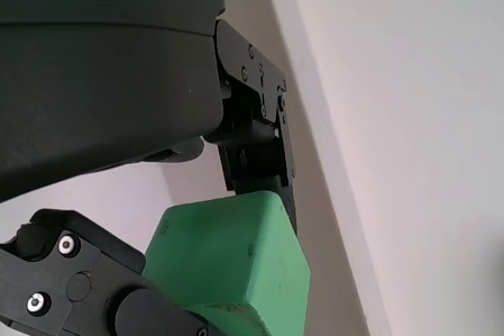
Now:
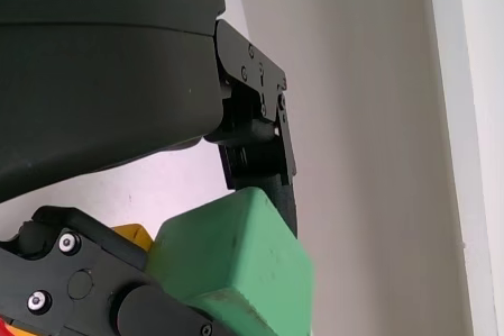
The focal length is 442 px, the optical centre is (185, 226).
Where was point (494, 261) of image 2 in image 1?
[388, 317]
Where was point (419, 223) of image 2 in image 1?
[320, 291]
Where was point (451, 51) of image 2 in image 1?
[319, 143]
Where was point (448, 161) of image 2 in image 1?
[334, 234]
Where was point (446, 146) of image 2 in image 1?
[330, 222]
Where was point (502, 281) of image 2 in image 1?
[398, 334]
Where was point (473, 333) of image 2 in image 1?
out of view
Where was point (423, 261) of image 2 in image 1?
[331, 325]
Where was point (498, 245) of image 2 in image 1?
[389, 303]
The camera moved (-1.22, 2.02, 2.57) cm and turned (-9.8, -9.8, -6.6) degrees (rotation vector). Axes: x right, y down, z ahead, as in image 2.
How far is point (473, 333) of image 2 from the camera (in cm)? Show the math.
Same point in image 1: out of view, so can't triangulate
Depth by eye ≈ 57.5 cm
